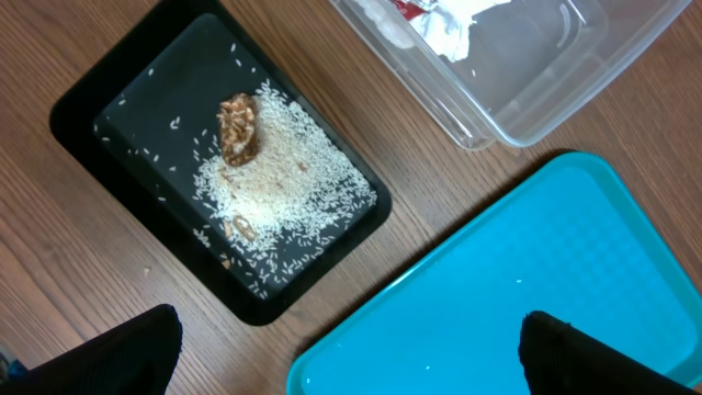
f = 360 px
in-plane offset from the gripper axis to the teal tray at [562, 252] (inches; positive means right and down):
8.8, 5.8
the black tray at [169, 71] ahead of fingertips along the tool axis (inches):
11.3
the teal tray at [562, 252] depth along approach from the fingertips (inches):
9.7
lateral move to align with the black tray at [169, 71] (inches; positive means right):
-7.0
